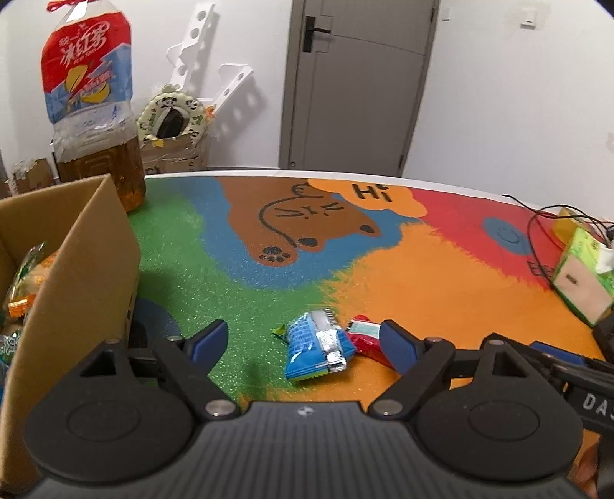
Question: Depth estimate for the blue snack packet at (316, 351), please. Give it in inches. Answer in a sentence.
Answer: The blue snack packet at (316, 351) is at a depth of 6.5 inches.

Question: Does the open cardboard box at (76, 269) fall at a range of less than 2.3 inches from the camera?
Answer: no

Question: Estimate how far the point at (342, 106) lies from the open cardboard box at (76, 269) in the physical scene. Give it in inches. Answer in a sentence.
Answer: The Euclidean distance from the open cardboard box at (76, 269) to the point at (342, 106) measures 69.0 inches.

Question: Who is nearer to the camera, the point at (192, 255) or the red packet at (362, 338)? Answer in a sentence.
Answer: Measured from the camera, the closer of the point at (192, 255) and the red packet at (362, 338) is the red packet at (362, 338).

Question: Which of these is closer to the viewer: the point at (130, 160) or the point at (243, 177)? Answer in a sentence.
Answer: Of the point at (130, 160) and the point at (243, 177), the camera is closer to the point at (130, 160).

Question: Checking: how far is the point at (342, 106) from my camera right now, in inches? Answer in a sentence.
Answer: Relative to the camera, the point at (342, 106) sits at a depth of 61.5 inches.

Question: Which of the two, the point at (340, 296) or the point at (538, 167), is further from the camera? Answer in a sentence.
Answer: Of the point at (340, 296) and the point at (538, 167), the more remote from the camera is the point at (538, 167).

